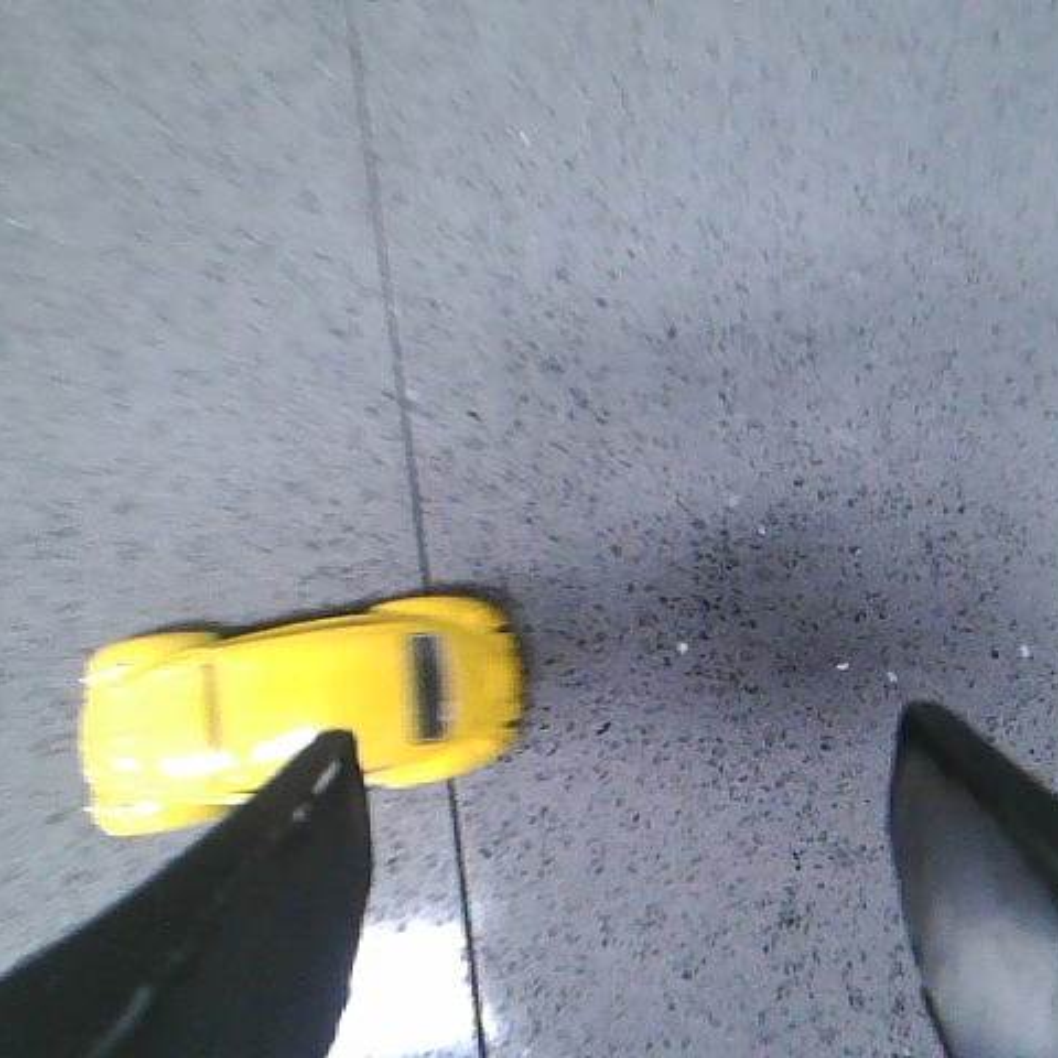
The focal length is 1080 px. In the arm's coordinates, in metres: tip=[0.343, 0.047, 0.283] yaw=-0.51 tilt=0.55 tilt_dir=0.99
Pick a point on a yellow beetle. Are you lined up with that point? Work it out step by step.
Yellow beetle: pixel (195, 715)
Spot straight below the gripper: (619, 747)
Offset right in the picture ≈ -0.101 m
Offset up in the picture ≈ 0.011 m
Picture right, in the arm's axes = (cos(yaw), sin(yaw)) = (cos(-0.51), sin(-0.51)) = (0.873, -0.488)
Picture up, in the arm's axes = (-sin(yaw), cos(yaw)) = (0.488, 0.873)
Move = offset right * picture right + offset up * picture up = -0.101 * (0.873, -0.488) + 0.011 * (0.488, 0.873) = (-0.083, 0.059) m
New position = tip + move = (0.343, 0.047) + (-0.083, 0.059) = (0.260, 0.106) m
Length of the move = sqrt((-0.083)^2 + 0.059^2) = 0.102 m
Lined up (within 0.02 m)? 0.102 >= 0.02, so no
